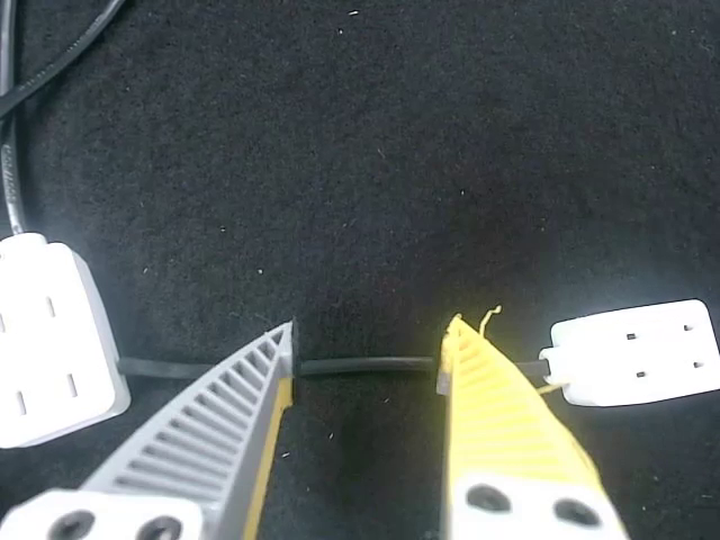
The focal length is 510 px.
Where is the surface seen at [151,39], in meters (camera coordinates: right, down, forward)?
(-0.075, -0.086, 0.197)

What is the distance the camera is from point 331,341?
0.560 feet

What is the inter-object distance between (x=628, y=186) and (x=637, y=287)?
43 mm

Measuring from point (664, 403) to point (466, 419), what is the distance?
124 mm

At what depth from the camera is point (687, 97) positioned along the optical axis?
0.230 m

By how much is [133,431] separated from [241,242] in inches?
2.67

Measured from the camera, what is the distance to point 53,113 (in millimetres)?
181

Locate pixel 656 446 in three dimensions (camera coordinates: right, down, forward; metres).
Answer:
(0.106, 0.063, 0.176)

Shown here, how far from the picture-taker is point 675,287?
19.7cm

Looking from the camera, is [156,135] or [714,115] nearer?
[156,135]

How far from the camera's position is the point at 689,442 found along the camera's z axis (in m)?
0.179

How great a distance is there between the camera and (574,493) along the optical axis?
0.076 m

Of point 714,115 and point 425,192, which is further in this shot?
point 714,115

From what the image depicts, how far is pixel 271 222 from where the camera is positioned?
0.181 m

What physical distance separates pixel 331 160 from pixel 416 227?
1.60 inches

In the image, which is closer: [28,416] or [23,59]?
[28,416]

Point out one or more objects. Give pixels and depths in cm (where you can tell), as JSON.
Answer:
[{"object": "black cable", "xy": [367, 365]}, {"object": "white outlet socket", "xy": [637, 360], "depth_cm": 16.3}]

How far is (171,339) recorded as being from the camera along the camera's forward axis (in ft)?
0.537
